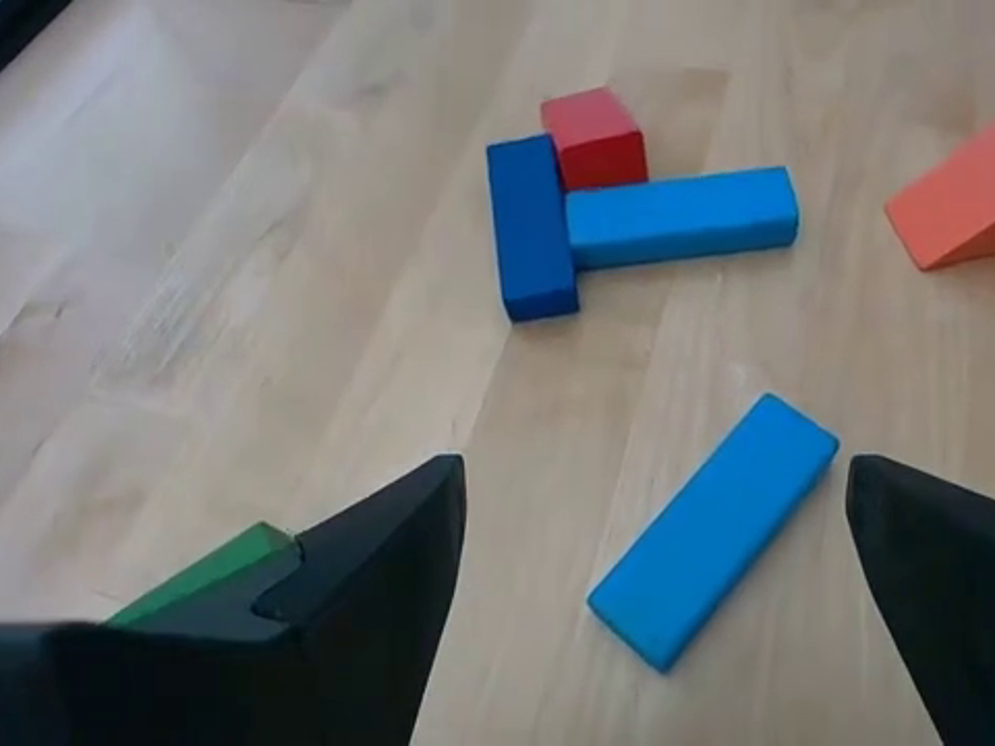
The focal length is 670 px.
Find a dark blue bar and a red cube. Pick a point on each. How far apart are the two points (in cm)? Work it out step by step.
Dark blue bar: pixel (529, 228), depth ≈ 22.6 cm
Red cube: pixel (595, 137), depth ≈ 22.8 cm
Offset across the image ≈ 3.9 cm
Depth offset = 22.8 − 22.6 = 0.2 cm
Distance = √(offset across the image² + depth offset²) = √(3.9² + 0.2²) = 3.9 cm
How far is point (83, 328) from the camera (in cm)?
24.4
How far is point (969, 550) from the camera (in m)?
0.076
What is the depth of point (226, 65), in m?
0.312
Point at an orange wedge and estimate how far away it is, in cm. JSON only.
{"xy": [983, 195], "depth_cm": 20.7}
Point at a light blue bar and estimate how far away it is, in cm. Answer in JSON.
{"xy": [716, 531], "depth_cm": 17.1}
